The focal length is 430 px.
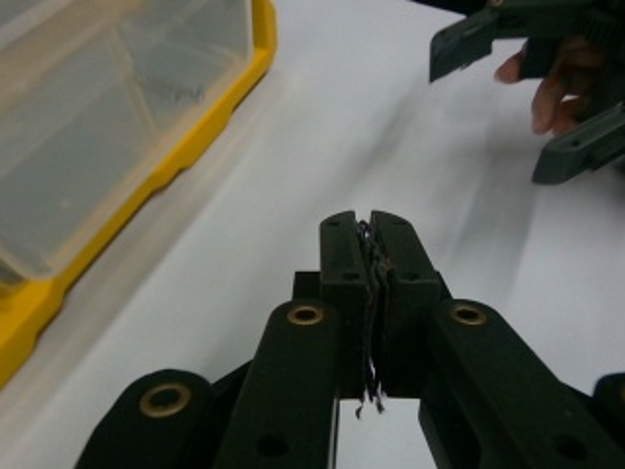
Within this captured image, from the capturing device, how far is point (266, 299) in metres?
0.243

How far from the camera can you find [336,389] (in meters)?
0.061

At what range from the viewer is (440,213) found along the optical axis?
277mm

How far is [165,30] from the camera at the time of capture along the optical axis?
0.223 meters

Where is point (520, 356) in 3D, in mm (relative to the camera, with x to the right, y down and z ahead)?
(31, 18, 62)

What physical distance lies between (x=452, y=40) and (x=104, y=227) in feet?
0.693

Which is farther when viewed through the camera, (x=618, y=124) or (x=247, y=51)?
(x=247, y=51)

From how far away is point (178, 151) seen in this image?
0.893 ft

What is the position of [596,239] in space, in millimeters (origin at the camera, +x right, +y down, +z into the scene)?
(185, 3, 270)

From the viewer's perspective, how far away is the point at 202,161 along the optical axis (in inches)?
11.65

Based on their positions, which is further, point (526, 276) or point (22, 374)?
point (526, 276)

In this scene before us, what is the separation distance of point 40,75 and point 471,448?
19.1 centimetres

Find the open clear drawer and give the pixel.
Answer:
(55,147)

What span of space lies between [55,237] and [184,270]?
6.8cm

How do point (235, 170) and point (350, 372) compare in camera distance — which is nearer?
point (350, 372)

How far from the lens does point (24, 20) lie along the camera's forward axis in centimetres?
15.0

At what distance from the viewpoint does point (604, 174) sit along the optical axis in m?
0.299
